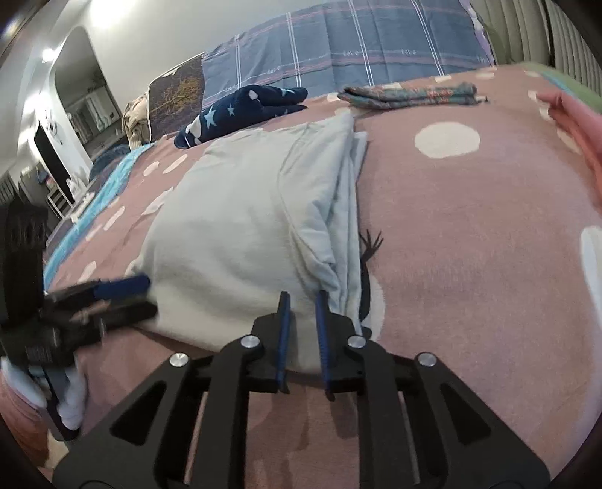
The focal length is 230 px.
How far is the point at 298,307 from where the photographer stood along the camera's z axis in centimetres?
11.2

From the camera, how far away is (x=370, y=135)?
0.755 feet

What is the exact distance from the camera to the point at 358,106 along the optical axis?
29.8 centimetres

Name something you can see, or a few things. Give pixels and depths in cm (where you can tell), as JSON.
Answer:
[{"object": "pink garment", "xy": [576, 124]}, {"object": "blue plaid cover", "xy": [339, 53], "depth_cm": 73.5}, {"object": "folded patterned cloth", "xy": [410, 94], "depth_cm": 25.1}, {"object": "navy star-print garment", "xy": [241, 109], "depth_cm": 40.5}, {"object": "blanket", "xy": [470, 245], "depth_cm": 10.7}]

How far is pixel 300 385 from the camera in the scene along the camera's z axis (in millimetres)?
96

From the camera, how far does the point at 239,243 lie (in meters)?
0.146

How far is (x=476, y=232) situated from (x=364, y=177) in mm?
102

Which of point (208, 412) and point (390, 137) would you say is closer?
point (208, 412)

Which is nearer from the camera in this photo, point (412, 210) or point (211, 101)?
point (412, 210)

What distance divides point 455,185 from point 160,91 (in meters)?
1.610

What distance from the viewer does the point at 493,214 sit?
11.0 cm

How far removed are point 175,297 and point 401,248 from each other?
6.19 inches

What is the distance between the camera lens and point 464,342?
0.079 metres

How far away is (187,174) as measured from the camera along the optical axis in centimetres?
26.5

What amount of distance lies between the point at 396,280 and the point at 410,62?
999 mm

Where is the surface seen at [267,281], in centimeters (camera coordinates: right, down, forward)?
(-1.9, 2.4, 12.5)

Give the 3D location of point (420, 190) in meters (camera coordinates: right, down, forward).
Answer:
(0.086, -0.035, 0.150)

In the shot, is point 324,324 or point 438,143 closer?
point 324,324
